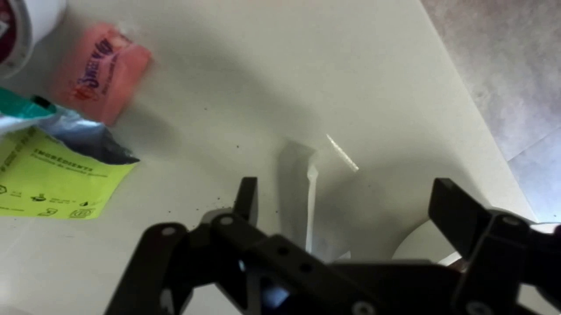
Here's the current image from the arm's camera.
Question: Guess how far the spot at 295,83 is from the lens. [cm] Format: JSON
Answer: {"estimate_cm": 17.0}

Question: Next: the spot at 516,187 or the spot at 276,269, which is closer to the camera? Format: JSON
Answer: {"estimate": "spot at 276,269"}

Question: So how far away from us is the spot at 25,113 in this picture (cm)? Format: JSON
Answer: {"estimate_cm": 11.0}

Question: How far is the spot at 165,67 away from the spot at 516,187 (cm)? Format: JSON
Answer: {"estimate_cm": 25.4}

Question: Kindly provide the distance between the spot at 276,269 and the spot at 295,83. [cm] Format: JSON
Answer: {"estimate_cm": 11.1}

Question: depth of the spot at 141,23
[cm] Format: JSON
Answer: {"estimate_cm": 14.4}

